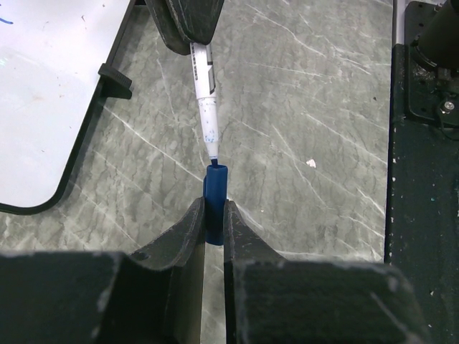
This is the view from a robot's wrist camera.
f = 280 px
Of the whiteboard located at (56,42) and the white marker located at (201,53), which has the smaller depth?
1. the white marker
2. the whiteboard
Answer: 1
